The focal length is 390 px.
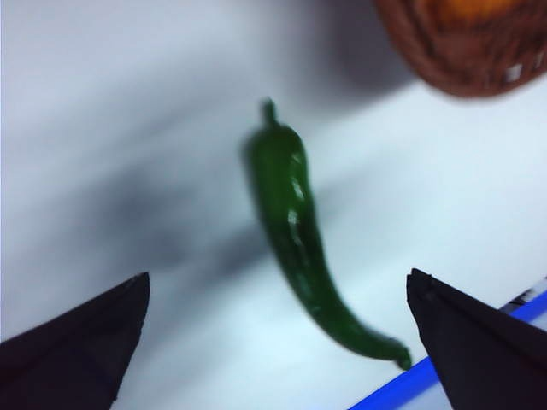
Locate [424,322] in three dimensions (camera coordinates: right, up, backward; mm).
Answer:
(45, -36, -121)

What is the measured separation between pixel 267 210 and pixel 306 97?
75 millimetres

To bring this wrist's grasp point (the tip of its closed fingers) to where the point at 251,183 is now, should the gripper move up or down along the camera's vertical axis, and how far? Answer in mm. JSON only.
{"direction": "up", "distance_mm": 39}

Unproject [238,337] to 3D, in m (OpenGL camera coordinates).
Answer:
(-0.024, -0.077, -0.227)

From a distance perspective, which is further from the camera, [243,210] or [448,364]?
[243,210]

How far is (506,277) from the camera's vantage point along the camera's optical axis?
0.872ft

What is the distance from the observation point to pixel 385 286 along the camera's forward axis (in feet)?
0.812

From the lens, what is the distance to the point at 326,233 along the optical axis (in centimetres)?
24.0

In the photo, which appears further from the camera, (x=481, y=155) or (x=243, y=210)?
(x=481, y=155)

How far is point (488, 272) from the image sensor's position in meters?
0.263

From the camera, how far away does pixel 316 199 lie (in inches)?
9.29

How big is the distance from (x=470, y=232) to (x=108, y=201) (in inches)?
8.87

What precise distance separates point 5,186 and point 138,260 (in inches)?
2.91

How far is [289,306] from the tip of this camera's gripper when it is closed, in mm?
107

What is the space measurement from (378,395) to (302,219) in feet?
0.444

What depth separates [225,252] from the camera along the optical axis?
22.3cm

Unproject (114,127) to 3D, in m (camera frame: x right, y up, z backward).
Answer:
(-0.086, 0.041, -0.203)

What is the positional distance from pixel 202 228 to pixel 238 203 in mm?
25

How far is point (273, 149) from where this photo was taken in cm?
19.8

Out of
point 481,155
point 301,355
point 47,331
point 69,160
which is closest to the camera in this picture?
point 47,331

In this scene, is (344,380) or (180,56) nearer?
(180,56)

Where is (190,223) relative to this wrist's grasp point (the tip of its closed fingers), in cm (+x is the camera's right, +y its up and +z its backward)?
(-5.0, 1.7, -8.4)

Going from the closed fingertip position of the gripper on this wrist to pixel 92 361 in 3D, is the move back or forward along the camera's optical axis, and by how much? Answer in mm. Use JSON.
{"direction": "back", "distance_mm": 36}

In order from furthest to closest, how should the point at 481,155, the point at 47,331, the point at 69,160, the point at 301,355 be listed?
the point at 481,155, the point at 301,355, the point at 69,160, the point at 47,331

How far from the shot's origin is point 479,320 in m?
0.095

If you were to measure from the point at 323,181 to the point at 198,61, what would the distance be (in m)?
0.099

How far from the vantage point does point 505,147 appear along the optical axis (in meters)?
0.265
